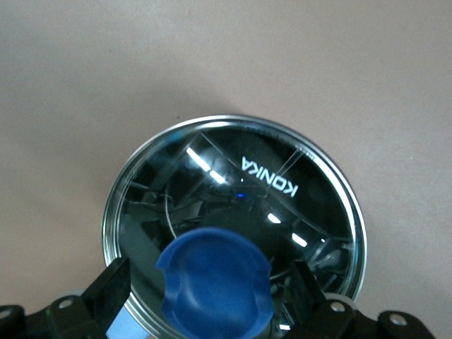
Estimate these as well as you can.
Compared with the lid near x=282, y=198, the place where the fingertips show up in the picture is lower.
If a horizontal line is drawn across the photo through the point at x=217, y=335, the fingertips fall above it.
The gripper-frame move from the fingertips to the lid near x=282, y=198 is 5 centimeters to the right, 4 centimeters up and 2 centimeters forward.
